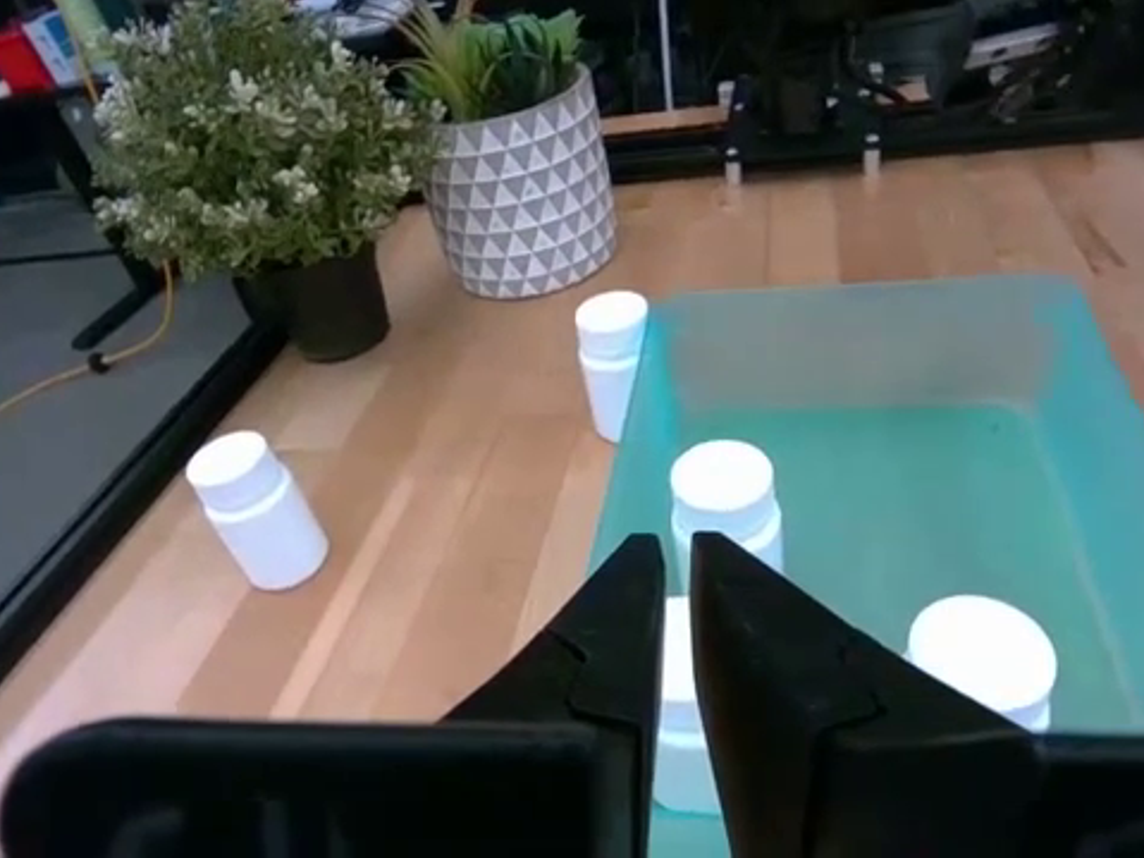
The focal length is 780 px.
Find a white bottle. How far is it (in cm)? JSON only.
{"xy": [259, 515], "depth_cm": 34.7}
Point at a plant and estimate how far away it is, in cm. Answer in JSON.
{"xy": [266, 161], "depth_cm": 40.4}
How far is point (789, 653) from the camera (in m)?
0.070
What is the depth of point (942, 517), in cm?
33.7
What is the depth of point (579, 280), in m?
0.556
